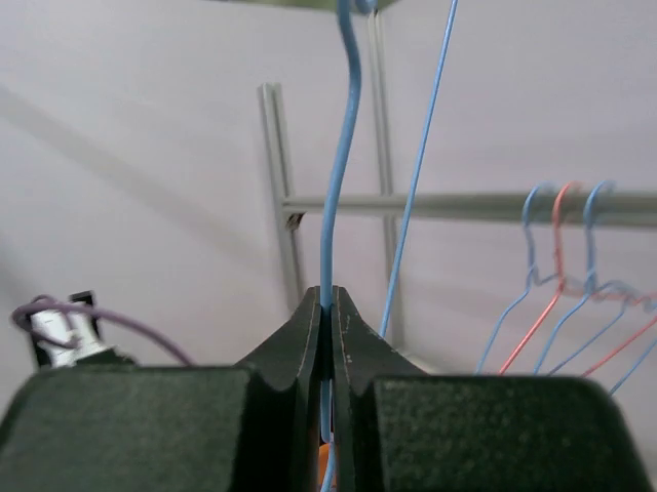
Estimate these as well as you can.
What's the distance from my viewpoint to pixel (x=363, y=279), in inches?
44.1
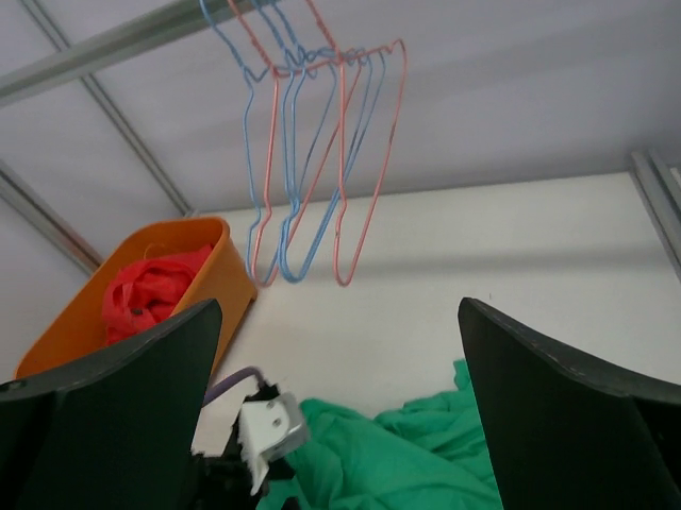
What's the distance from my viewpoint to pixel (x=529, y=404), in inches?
3.8
